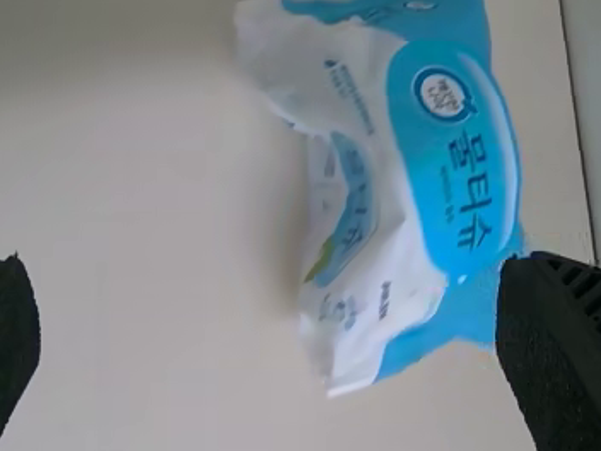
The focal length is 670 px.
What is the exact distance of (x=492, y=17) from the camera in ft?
0.901

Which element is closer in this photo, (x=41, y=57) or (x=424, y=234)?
(x=424, y=234)

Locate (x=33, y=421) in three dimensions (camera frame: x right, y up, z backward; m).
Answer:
(-0.092, -0.068, -0.232)

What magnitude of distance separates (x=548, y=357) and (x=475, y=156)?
0.333ft

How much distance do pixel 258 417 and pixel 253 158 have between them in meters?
0.097

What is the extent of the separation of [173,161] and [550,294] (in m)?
0.172

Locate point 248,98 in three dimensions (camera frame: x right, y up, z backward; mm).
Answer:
(-19, 48, -252)

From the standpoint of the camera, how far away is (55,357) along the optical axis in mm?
235

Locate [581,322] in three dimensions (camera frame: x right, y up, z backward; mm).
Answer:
(39, -13, -91)

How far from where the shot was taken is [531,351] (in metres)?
0.100

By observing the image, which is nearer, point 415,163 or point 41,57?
point 415,163

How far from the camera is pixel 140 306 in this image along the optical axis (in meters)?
0.242

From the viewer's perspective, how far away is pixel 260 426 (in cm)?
25.0

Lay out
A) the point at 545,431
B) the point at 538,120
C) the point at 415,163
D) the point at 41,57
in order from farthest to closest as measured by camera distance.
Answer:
the point at 538,120, the point at 41,57, the point at 415,163, the point at 545,431

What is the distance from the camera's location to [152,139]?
244 mm

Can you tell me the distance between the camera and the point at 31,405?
23.2 cm

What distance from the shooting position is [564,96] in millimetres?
282

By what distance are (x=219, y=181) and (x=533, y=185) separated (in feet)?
0.428

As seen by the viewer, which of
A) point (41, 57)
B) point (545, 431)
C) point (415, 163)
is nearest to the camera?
point (545, 431)

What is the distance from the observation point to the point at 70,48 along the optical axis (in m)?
0.238

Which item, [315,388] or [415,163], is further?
[315,388]

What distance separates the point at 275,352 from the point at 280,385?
1.2cm

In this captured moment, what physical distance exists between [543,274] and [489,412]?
185 mm
